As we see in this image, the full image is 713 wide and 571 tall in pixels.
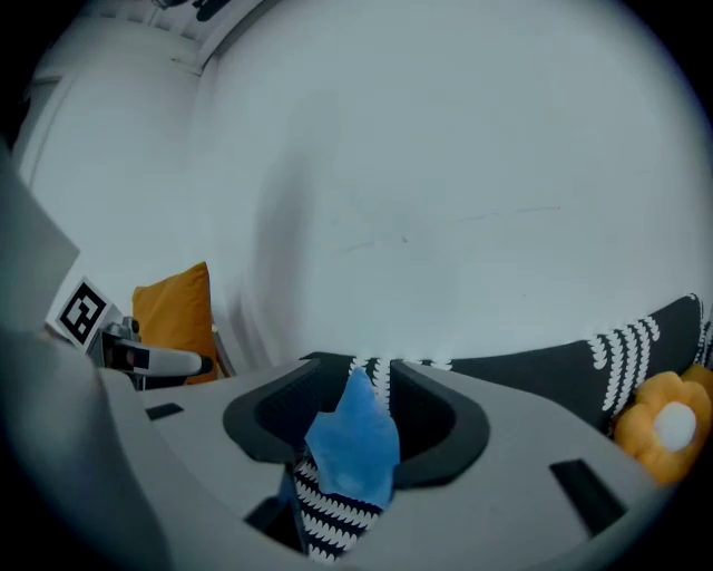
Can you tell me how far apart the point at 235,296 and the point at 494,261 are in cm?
87.9

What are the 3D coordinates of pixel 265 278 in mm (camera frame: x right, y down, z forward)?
(-310, -14, 530)

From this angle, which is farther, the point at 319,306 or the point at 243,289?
the point at 243,289

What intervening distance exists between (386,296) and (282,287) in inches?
12.86

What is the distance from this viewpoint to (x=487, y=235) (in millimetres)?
265

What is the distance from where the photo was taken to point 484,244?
271 millimetres

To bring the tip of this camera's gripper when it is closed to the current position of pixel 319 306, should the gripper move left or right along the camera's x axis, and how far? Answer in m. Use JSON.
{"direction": "left", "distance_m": 0.098}

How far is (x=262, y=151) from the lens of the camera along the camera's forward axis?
0.437 m

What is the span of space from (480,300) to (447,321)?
81 mm

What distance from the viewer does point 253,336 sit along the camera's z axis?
0.645m

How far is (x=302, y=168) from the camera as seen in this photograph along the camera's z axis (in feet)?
1.286

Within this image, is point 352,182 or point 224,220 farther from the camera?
point 224,220

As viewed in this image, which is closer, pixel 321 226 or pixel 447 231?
pixel 447 231

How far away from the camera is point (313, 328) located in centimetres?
48.1

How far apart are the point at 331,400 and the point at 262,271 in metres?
0.457

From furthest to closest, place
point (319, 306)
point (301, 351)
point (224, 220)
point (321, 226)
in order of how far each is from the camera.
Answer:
point (224, 220) → point (301, 351) → point (319, 306) → point (321, 226)

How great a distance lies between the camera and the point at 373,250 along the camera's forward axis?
363 mm

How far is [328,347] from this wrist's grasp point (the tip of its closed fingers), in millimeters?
398

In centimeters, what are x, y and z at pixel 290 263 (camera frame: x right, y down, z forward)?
(-19.5, -5.4, 47.0)

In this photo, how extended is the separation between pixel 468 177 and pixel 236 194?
29.03 inches

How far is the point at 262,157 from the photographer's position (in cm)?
44.1

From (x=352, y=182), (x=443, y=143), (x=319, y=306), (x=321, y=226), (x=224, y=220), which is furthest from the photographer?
(x=224, y=220)

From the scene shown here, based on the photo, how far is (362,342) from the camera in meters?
0.421

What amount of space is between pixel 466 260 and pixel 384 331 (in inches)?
9.32

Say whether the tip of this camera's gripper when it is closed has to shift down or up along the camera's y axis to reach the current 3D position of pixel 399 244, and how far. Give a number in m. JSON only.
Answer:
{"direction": "up", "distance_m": 0.131}

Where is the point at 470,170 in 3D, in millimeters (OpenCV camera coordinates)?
(216, -214, 250)

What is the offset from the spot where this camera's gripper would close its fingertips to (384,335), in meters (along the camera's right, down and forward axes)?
(0.073, 0.074, 0.285)
